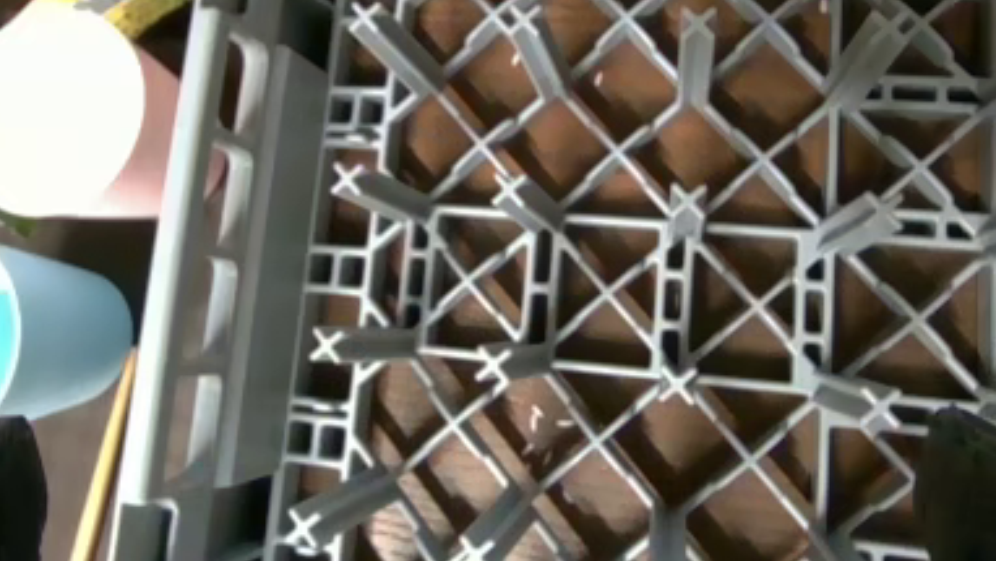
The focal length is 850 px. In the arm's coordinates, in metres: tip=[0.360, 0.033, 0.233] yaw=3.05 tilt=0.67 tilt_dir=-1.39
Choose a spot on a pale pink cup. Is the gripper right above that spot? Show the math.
Pale pink cup: pixel (69, 110)
Where the gripper would land: (620, 399)
Offset right in the picture ≈ -0.187 m
Offset up in the picture ≈ 0.101 m
Picture right, in the arm's axes = (cos(yaw), sin(yaw)) = (cos(3.05), sin(3.05)) = (-0.996, 0.091)
Picture up, in the arm's axes = (-sin(yaw), cos(yaw)) = (-0.091, -0.996)
Move = offset right × picture right + offset up × picture up = -0.187 × (-0.996, 0.091) + 0.101 × (-0.091, -0.996) = (0.177, -0.118) m
New position = tip + move = (0.360, 0.033) + (0.177, -0.118) = (0.537, -0.085) m
Length of the move = √(0.177² + (-0.118)²) = 0.213 m
Lined up (within 0.02 m)? 0.213 ≥ 0.02, so no
